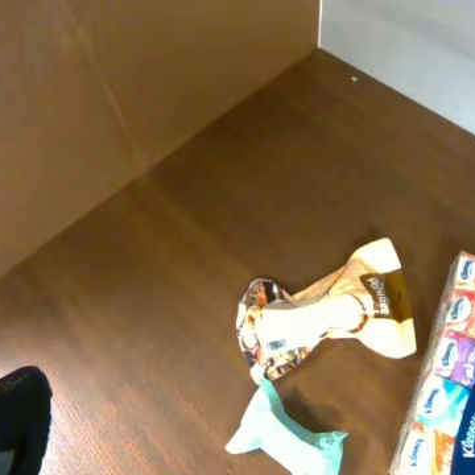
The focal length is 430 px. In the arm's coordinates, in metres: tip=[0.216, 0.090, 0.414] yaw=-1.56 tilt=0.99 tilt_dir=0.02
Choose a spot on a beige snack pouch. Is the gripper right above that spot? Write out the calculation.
Beige snack pouch: pixel (352, 305)
Going straight down, the gripper lands at: (296, 471)
Offset right in the image ≈ 0.068 m
Offset up in the image ≈ 0.176 m
Image right, in the arm's axes = (cos(yaw), sin(yaw)) = (cos(-1.56), sin(-1.56)) = (0.011, -1.000)
Image up, in the arm's axes = (-sin(yaw), cos(yaw)) = (1.000, 0.011)
Move = offset right × image right + offset up × image up = 0.068 × (0.011, -1.000) + 0.176 × (1.000, 0.011) = (0.177, -0.066) m
Target = tip + move = (0.216, 0.090) + (0.177, -0.066) = (0.393, 0.024) m
Length of the move = √(0.177² + (-0.066)²) = 0.189 m
Lined up (within 0.02 m)? 0.189 ≥ 0.02, so no
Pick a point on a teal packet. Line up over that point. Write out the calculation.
Teal packet: pixel (306, 450)
Going straight down, the gripper lands at: (296, 471)
Offset right in the image ≈ 0.010 m
Offset up in the image ≈ 0.017 m
Image right, in the arm's axes = (cos(yaw), sin(yaw)) = (cos(-1.56), sin(-1.56)) = (0.011, -1.000)
Image up, in the arm's axes = (-sin(yaw), cos(yaw)) = (1.000, 0.011)
Move = offset right × image right + offset up × image up = 0.010 × (0.011, -1.000) + 0.017 × (1.000, 0.011) = (0.017, -0.010) m
Target = tip + move = (0.216, 0.090) + (0.017, -0.010) = (0.233, 0.080) m
Length of the move = √(0.017² + (-0.010)²) = 0.01972 m
Lined up before the move (within 0.02 m)? 0.01972 < 0.02, so yes
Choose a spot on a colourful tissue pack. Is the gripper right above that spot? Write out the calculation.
Colourful tissue pack: pixel (446, 424)
Going straight down, the gripper lands at: (296, 471)
Offset right in the image ≈ 0.151 m
Offset up in the image ≈ 0.040 m
Image right, in the arm's axes = (cos(yaw), sin(yaw)) = (cos(-1.56), sin(-1.56)) = (0.011, -1.000)
Image up, in the arm's axes = (-sin(yaw), cos(yaw)) = (1.000, 0.011)
Move = offset right × image right + offset up × image up = 0.151 × (0.011, -1.000) + 0.040 × (1.000, 0.011) = (0.042, -0.151) m
Target = tip + move = (0.216, 0.090) + (0.042, -0.151) = (0.258, -0.061) m
Length of the move = √(0.042² + (-0.151)²) = 0.157 m
Lined up (within 0.02 m)? 0.157 ≥ 0.02, so no
